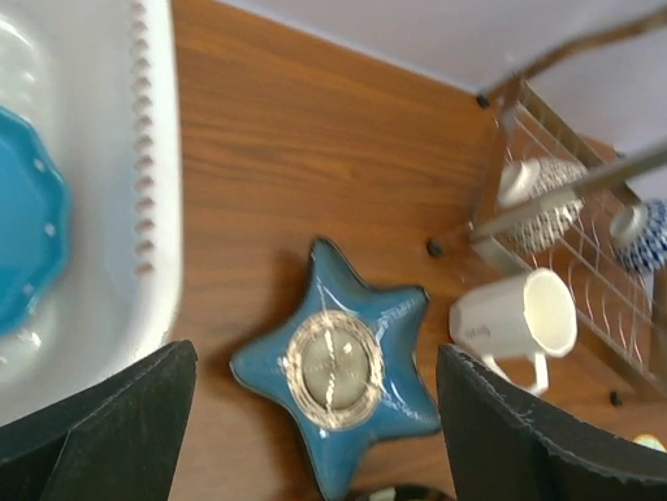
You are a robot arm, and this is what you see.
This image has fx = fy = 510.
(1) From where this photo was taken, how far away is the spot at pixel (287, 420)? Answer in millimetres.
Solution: 431mm
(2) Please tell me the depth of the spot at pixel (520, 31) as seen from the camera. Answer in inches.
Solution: 23.9in
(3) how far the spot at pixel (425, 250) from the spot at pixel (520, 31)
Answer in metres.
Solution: 0.289m
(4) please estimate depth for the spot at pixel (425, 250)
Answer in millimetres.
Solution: 578mm
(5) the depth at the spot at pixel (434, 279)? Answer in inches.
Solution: 22.6in
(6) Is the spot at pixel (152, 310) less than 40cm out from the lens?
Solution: yes
